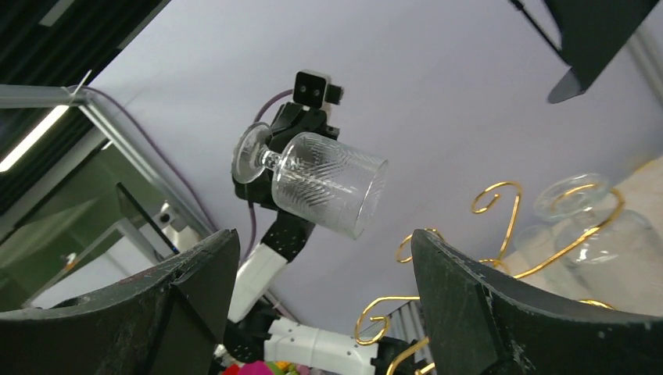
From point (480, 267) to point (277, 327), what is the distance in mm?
580

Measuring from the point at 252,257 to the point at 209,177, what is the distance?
1.245 feet

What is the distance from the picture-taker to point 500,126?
768 mm

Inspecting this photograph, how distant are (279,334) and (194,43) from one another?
0.645m

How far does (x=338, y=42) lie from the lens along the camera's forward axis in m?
0.738

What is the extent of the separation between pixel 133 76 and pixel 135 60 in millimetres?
38

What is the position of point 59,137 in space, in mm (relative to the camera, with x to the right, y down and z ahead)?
(-2523, -480, 3088)

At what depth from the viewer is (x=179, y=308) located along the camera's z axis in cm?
9.0

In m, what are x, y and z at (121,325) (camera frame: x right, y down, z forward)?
(-0.041, 0.026, 0.065)

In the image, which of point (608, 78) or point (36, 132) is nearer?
point (608, 78)

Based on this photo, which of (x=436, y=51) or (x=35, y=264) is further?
(x=35, y=264)

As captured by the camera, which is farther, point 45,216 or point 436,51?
point 45,216

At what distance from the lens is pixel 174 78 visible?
77.7 cm

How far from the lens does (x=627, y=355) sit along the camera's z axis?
45mm

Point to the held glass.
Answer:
[320,183]

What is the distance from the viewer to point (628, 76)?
0.726m

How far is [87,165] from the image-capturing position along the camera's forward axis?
10.959ft

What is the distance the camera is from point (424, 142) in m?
0.785
